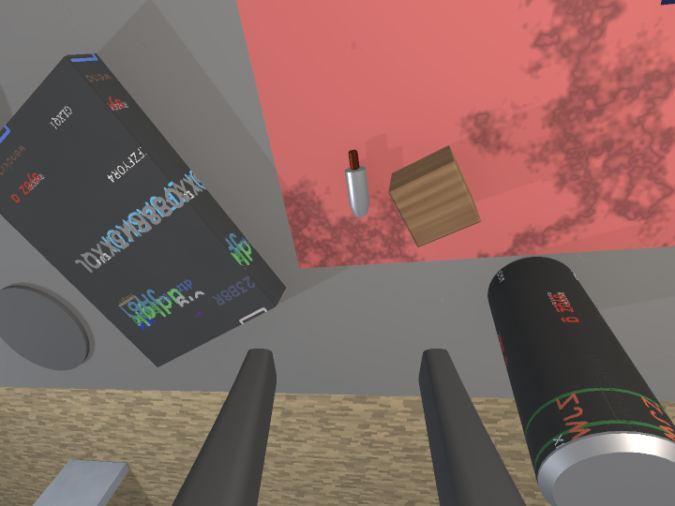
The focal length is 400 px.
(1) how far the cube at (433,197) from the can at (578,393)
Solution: Around 106mm
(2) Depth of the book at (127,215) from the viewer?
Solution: Around 258mm
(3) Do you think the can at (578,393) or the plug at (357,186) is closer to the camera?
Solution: The can
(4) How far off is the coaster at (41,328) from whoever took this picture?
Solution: Around 355mm
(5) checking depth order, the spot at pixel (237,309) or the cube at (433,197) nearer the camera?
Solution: The cube at (433,197)
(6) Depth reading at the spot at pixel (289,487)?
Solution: Around 1498mm
